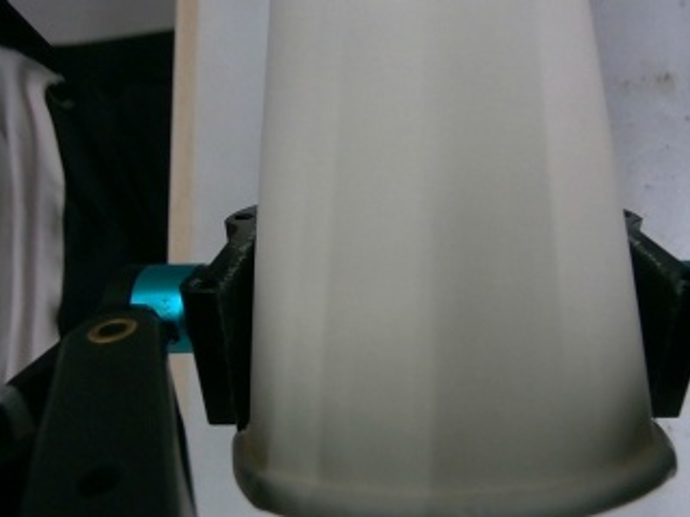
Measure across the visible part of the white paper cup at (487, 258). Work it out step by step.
Physical size ≈ 6.0 cm
Edge pixels: (255, 258), (630, 258)
Size in pixels = 630 − 255 = 375 px
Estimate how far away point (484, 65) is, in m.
0.071
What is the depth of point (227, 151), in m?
0.208
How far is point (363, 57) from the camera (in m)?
0.071
